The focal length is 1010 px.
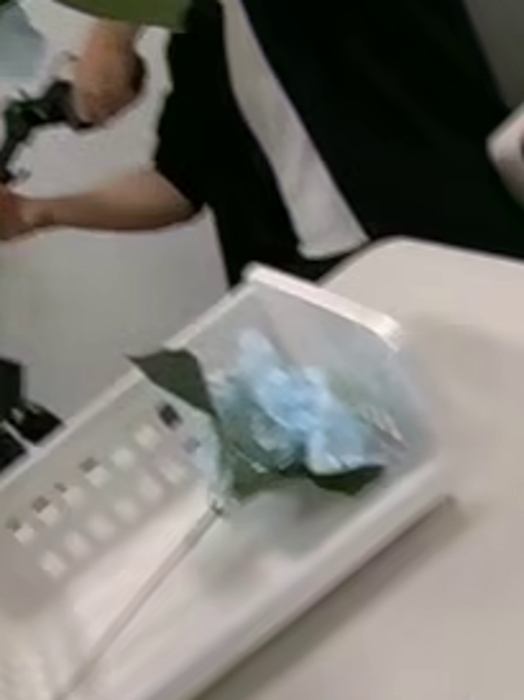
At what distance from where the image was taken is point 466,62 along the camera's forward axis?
1.301 m

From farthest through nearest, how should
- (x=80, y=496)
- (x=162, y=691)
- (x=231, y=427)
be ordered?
1. (x=80, y=496)
2. (x=231, y=427)
3. (x=162, y=691)

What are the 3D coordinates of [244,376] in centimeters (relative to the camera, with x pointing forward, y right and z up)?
(68.7, -1.2, -1.9)

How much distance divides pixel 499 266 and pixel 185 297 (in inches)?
68.17

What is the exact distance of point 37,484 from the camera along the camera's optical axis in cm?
79.6

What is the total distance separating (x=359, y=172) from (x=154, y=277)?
1.298m

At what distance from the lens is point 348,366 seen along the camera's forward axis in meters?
0.703

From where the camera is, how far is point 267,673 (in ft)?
1.947

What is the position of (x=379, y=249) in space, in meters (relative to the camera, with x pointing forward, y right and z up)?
(1.063, 0.120, 0.101)

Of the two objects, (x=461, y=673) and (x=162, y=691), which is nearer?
(x=461, y=673)

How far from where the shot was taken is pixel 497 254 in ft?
4.319

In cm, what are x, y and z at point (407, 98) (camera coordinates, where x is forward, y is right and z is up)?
(126.8, 17.4, 29.8)

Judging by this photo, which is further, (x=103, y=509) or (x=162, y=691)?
(x=103, y=509)

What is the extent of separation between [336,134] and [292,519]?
68.3 centimetres

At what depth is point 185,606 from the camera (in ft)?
2.272

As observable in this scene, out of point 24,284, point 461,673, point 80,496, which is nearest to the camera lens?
point 461,673

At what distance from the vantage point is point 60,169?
237.1cm

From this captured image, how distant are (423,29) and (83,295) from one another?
1.370m

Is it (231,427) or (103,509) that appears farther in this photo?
(103,509)

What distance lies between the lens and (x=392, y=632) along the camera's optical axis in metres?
0.564

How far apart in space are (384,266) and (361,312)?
14.80 inches

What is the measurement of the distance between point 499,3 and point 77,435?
951 millimetres

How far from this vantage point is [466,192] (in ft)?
4.238
